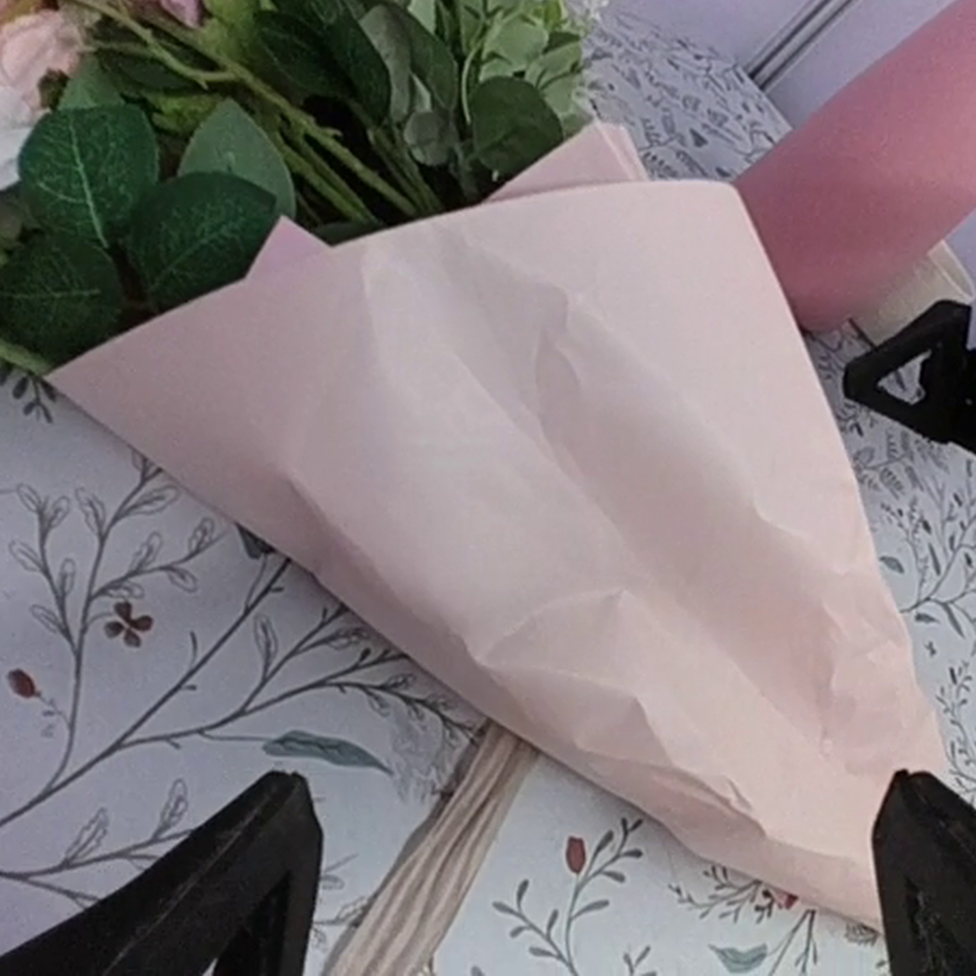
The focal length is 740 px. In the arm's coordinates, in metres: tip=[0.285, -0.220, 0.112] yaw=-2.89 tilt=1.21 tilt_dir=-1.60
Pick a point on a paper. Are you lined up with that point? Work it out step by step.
Paper: at (532, 426)
Where the gripper would land, going straight down: (354, 860)
Gap right in the picture ≈ -0.002 m
Gap up in the picture ≈ 0.084 m
Picture right, in the arm's axes = (cos(yaw), sin(yaw)) = (cos(-2.89), sin(-2.89)) = (-0.969, -0.249)
Picture up, in the arm's axes = (-sin(yaw), cos(yaw)) = (0.249, -0.969)
Move = gap right · picture right + gap up · picture up = -0.002 · (-0.969, -0.249) + 0.084 · (0.249, -0.969) = (0.023, -0.081) m
Goal = tip + move = (0.285, -0.220) + (0.023, -0.081) = (0.308, -0.301) m
Distance to move = √(0.023² + (-0.081)²) = 0.084 m
Lined up (within 0.02 m)? 0.084 ≥ 0.02, so no
